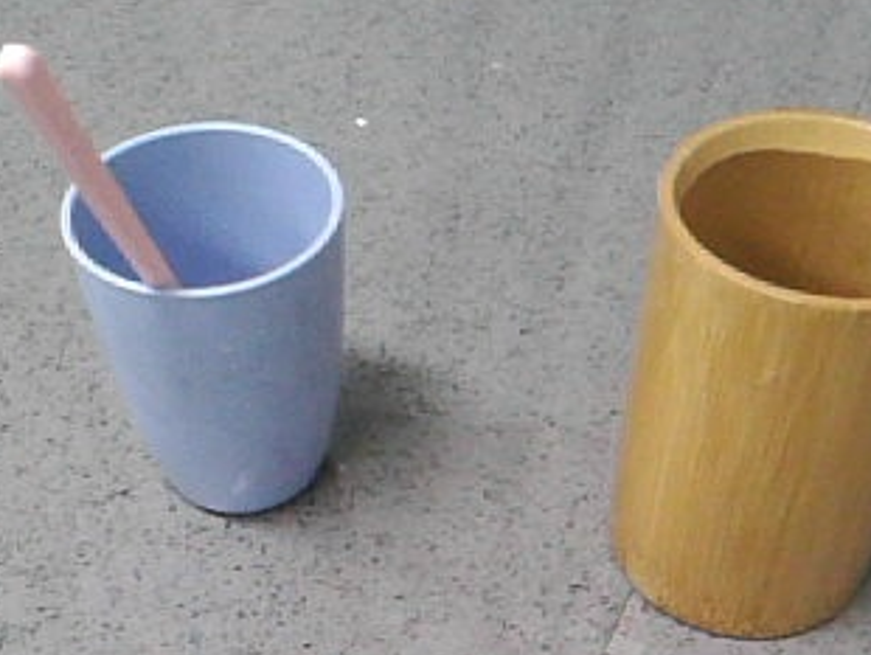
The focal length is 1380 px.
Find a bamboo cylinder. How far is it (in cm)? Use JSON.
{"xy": [827, 245], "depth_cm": 39.2}
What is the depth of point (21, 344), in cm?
50.8
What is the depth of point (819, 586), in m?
0.399
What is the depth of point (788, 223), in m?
0.391
